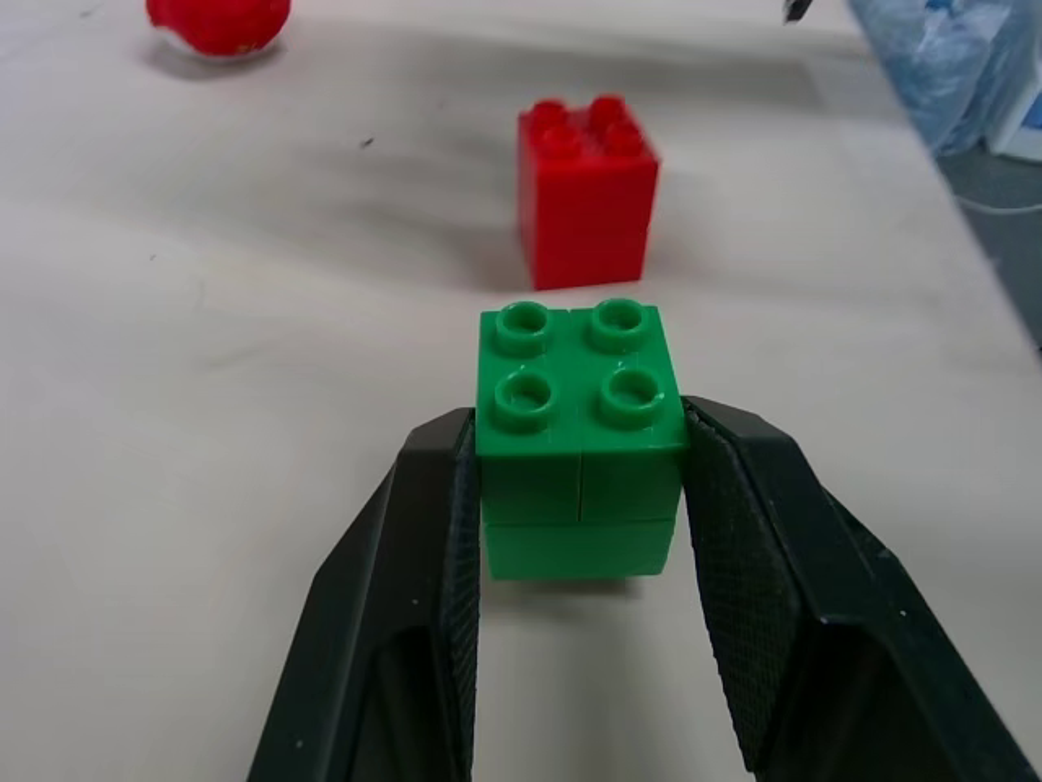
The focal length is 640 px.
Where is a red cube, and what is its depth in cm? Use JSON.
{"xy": [588, 163], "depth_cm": 15.1}
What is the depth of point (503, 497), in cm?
10.0
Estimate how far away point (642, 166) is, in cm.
15.1
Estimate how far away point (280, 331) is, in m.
0.157
